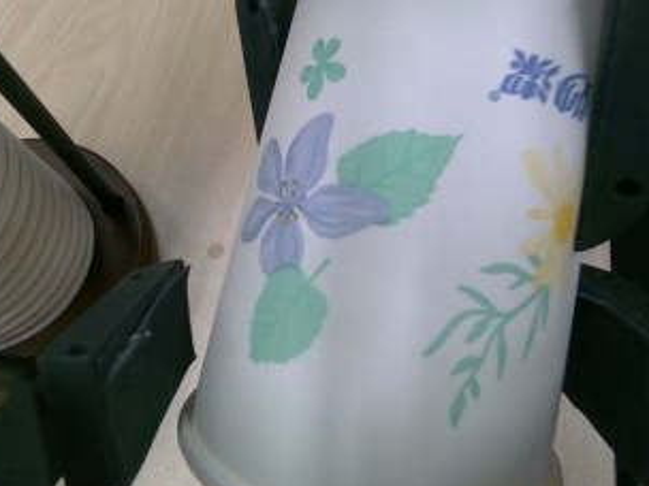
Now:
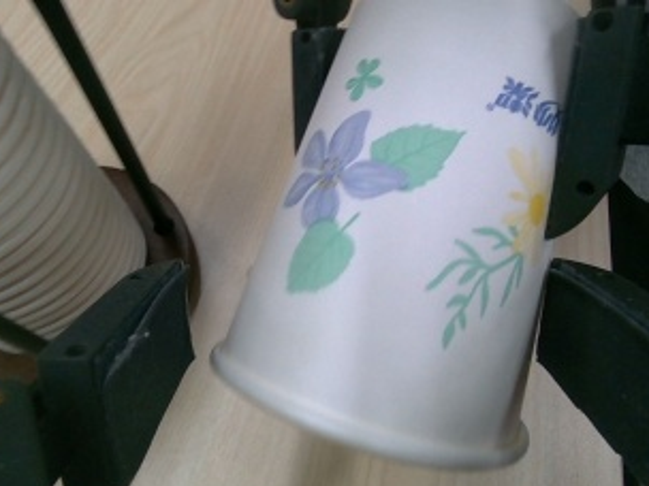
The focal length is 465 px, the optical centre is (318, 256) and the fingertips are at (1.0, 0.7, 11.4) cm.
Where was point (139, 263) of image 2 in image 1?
[87, 249]
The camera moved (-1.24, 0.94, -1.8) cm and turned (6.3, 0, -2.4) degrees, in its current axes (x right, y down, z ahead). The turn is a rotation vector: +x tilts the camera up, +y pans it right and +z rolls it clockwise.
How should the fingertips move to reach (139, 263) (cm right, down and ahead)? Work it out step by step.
In image 1: (87, 249)
Lens distortion: small
Corrected for the turn = (87, 249) rotated by (-6.3, 0, 2.4) degrees = (86, 291)
Shift in x = 86 - 139 = -53 px
Pixels from centre = 86 - 318 = -232 px
Depth = (focal length * move right - pixels from centre * move ahead) / shift = (465 * (-1.24) - (-232) * (-1.8)) / (-53) = (-576.6 - 417.6) / (-53) = -994.2 / (-53) = 18.8 cm
Right of the camera = (x - centre x) * depth / focal length = (139 - 318) * 18.8 / 465 = -7.2 cm
Down from the camera = (y - centre y) * depth / focal length = (263 - 256) * 18.8 / 465 = 0.3 cm
Offset = (right, down, depth) - fingertips = (-7.2, 0.3, 18.8) - (1.0, 0.7, 11.4) = (-8.2, -0.4, 7.4) cm
Between the fingers? no
